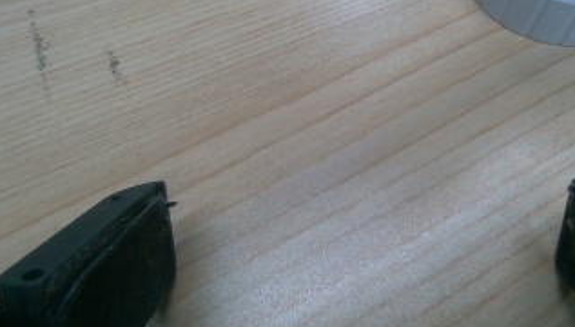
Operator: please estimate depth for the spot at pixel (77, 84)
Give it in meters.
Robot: Depth: 0.127 meters.
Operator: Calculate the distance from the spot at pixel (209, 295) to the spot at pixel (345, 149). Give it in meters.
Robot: Roughly 0.051 meters in a straight line.
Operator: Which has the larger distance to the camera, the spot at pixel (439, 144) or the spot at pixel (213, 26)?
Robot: The more distant is the spot at pixel (213, 26).
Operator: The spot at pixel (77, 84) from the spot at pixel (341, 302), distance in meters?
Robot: Just about 0.103 meters.
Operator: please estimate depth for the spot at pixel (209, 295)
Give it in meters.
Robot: It's 0.094 meters away.
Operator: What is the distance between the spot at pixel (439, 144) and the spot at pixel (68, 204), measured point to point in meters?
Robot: That's roughly 0.101 meters.
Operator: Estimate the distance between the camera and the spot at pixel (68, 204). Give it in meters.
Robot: 0.108 meters or so.
